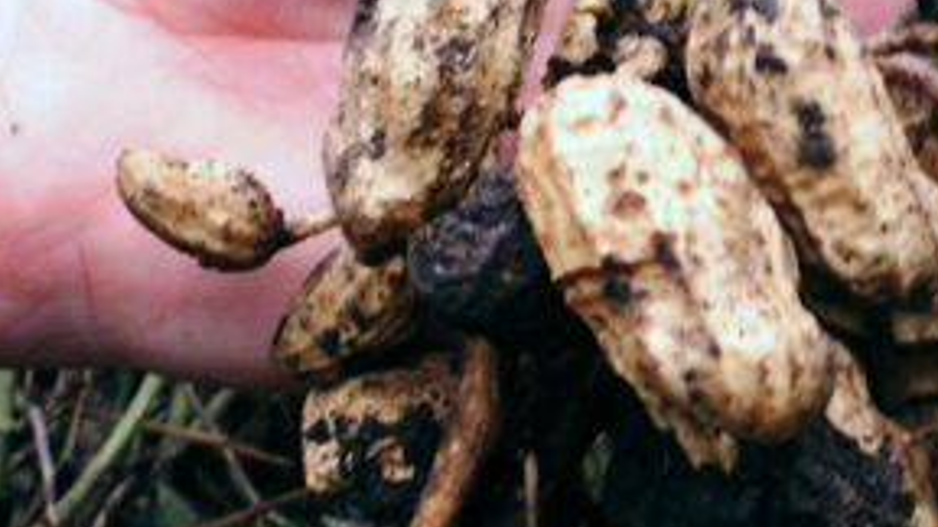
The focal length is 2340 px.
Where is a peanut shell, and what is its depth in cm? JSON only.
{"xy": [672, 265], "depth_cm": 23.9}
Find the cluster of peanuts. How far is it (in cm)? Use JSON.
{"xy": [734, 255], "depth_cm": 24.1}
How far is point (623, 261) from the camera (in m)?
0.238
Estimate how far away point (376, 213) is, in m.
0.256
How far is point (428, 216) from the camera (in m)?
0.260
